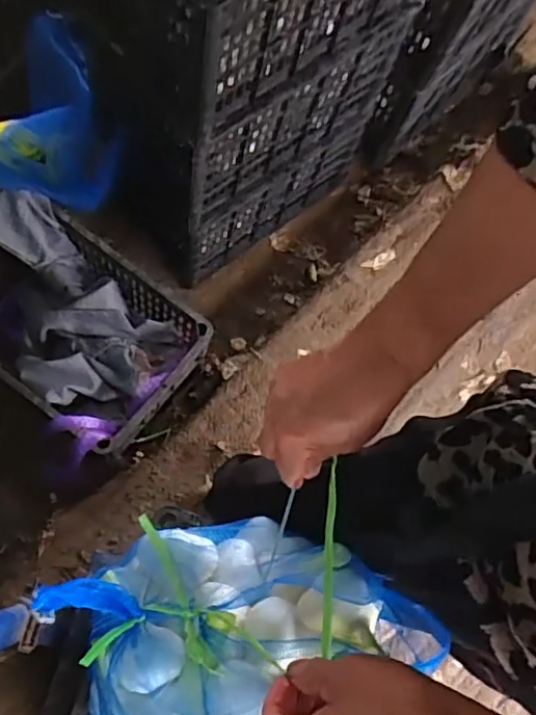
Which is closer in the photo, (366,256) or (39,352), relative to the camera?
(39,352)

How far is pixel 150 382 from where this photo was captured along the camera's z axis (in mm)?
1042

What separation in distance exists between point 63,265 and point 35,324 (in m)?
0.125

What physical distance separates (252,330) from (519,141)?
1.020 m

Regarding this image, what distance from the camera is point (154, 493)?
3.417 ft

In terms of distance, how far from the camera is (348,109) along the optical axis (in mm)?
1226

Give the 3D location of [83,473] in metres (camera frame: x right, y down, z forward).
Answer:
(-0.372, 0.235, 1.133)

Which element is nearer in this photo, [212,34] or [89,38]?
[212,34]

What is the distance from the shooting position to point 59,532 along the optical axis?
102.6 centimetres

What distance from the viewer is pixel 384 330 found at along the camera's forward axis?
13.99 inches

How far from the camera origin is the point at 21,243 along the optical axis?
3.537 ft

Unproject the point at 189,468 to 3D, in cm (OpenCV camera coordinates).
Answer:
(-15.0, 21.2, 108.2)

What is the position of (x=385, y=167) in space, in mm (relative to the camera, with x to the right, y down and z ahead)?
(261, -426, 1568)

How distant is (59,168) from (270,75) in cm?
45.5

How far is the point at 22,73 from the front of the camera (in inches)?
46.67

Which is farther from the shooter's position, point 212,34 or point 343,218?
point 343,218

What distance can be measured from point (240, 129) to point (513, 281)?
71.7 cm

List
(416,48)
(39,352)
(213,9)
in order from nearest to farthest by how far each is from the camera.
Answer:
(213,9) → (39,352) → (416,48)

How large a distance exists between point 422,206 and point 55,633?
111.4 cm

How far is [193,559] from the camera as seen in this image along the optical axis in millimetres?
416

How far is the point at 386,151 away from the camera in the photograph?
1.532m

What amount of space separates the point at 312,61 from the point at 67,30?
506 mm

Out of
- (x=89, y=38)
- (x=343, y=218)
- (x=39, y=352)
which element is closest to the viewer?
(x=89, y=38)
